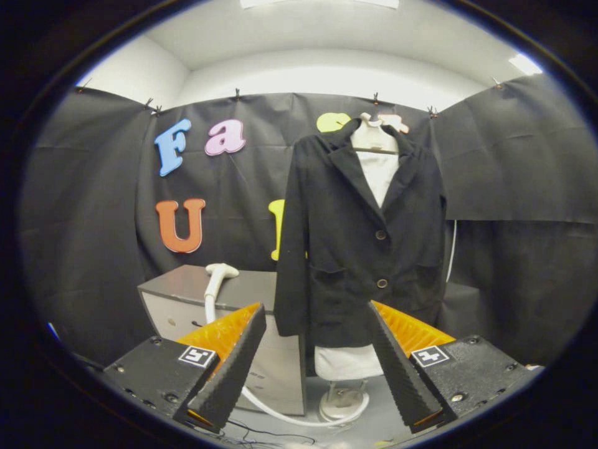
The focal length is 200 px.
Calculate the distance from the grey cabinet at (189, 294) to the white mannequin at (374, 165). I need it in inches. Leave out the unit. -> 25.4
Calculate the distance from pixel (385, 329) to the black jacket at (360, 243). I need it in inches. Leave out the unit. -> 13.7
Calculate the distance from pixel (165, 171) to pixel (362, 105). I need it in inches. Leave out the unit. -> 47.0
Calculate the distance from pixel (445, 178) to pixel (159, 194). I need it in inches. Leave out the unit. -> 61.7
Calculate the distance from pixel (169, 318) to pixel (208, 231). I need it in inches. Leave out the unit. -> 21.3
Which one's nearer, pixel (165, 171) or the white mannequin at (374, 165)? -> white mannequin at (374, 165)
